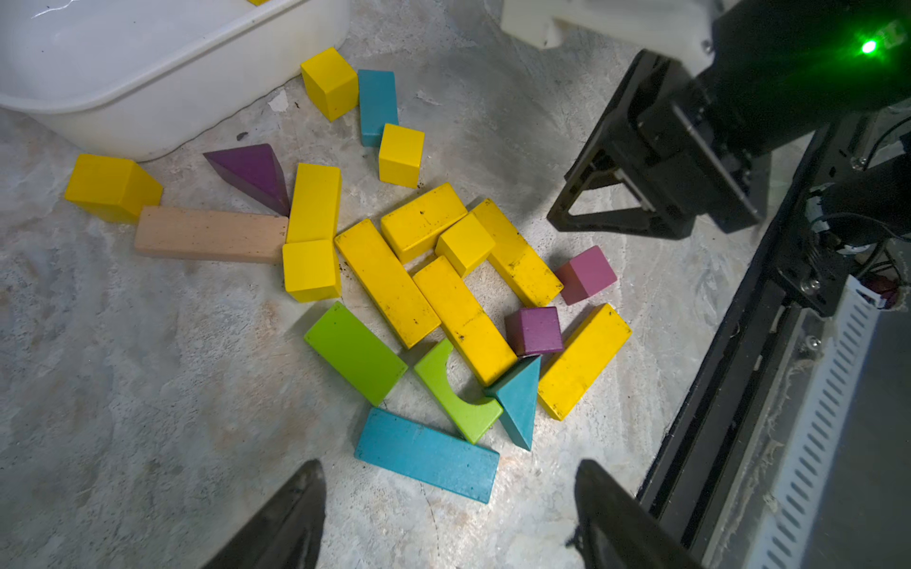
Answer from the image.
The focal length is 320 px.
**Would moving the yellow block @ [599, 336] a bit to the right, as the camera sees it, bring it sideways closer to the purple triangle?
Options: yes | no**
no

**Using column numbers that increase to the right, is the column of the purple triangle the smaller number compared with the teal block @ [400, 445]?
Options: no | yes**
yes

**After rotating the image 360 degrees, does the teal block @ [400, 445] appear to the left of the yellow block @ [599, 336]?
Options: no | yes**
yes

